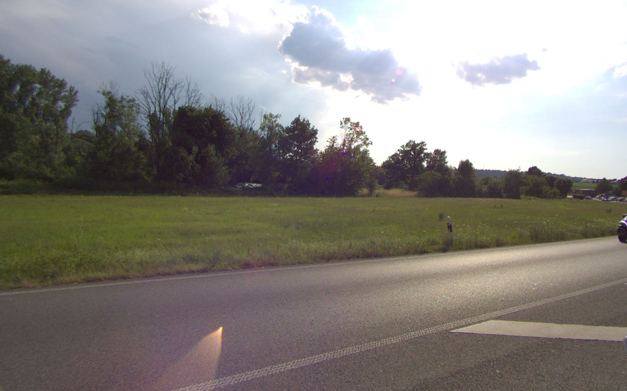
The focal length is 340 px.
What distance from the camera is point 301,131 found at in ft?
197

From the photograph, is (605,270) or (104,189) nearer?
(605,270)

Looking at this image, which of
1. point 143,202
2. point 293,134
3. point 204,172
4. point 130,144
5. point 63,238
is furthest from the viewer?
point 293,134

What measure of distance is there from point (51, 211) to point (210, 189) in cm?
2469

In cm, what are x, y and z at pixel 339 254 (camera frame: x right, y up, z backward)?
(66, -144, -874)

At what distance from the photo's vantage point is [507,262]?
8.31 metres

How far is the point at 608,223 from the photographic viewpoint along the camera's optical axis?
20.3m

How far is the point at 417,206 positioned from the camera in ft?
89.8

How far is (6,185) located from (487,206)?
4424cm

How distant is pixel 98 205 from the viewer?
877 inches

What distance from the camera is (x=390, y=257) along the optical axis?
8.43 metres

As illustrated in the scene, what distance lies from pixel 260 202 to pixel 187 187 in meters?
16.2

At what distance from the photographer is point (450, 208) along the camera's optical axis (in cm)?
2783

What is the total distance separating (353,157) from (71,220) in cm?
4914

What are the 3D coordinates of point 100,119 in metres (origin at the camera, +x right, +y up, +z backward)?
(-23.20, 7.97, -37.09)

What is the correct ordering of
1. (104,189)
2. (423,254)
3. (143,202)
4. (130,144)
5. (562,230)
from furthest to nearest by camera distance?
(130,144)
(104,189)
(143,202)
(562,230)
(423,254)

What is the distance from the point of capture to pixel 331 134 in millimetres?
62562

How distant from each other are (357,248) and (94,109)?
1620 inches

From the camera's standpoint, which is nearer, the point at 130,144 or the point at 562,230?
the point at 562,230

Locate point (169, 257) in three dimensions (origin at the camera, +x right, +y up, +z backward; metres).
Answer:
(-3.07, -1.27, -7.21)

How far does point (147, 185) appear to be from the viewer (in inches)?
1529

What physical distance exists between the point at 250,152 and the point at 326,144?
14257 millimetres
